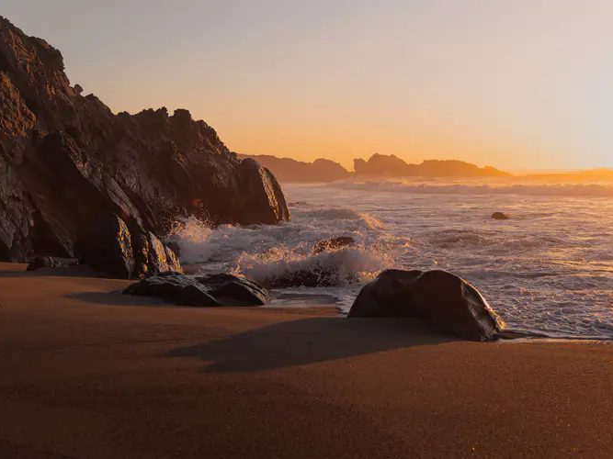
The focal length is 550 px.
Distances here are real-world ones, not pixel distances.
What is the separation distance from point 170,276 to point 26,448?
187 inches

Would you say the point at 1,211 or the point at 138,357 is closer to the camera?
the point at 138,357

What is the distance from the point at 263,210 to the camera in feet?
69.2

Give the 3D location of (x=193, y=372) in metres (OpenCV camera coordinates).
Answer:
(-0.56, 0.71, 2.73)

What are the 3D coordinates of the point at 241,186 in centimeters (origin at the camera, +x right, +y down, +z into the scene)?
(-257, -168, 2151)

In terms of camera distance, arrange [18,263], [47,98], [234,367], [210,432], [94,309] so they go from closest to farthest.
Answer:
[210,432], [234,367], [94,309], [18,263], [47,98]

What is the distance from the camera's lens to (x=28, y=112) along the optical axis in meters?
13.0

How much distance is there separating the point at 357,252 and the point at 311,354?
6186 mm

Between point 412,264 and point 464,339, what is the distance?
649cm

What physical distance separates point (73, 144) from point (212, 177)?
281 inches

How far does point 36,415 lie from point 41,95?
14.2m

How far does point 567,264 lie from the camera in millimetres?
9504

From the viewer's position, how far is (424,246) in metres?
13.8

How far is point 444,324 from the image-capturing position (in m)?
4.55

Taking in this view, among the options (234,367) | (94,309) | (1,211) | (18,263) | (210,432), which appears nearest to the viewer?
(210,432)

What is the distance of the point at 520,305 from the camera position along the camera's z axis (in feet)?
21.4

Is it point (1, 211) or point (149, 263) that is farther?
point (1, 211)

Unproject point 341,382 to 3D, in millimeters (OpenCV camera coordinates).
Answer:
(173, 755, 2701)

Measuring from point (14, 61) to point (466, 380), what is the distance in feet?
48.3

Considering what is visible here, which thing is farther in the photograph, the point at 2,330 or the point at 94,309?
the point at 94,309

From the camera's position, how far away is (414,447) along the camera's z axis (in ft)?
6.47

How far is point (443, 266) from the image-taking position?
10221 millimetres

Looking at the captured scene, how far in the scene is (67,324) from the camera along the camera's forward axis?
12.5 ft
